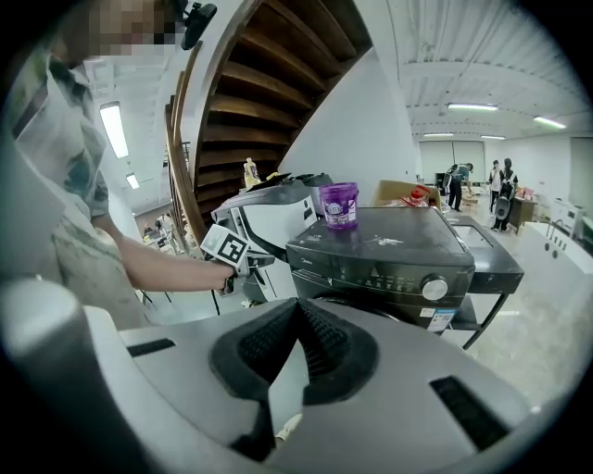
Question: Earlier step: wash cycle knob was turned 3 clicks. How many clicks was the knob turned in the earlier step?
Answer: The knob was turned 3 clicks.

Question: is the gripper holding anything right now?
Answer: No, the jaws look empty.

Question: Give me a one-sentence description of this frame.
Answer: A fisheye wrist view shows a gripper in front of a dark front-control appliance with a purple tub on top, a person at left with a marker-tagged device, a wooden staircase behind, and people in the background of a white room.

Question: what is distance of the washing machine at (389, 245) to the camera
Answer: 0.376 meters

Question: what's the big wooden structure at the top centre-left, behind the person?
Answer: A curved wooden staircase

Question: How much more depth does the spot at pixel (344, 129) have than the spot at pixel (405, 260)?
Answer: 1.095 meters

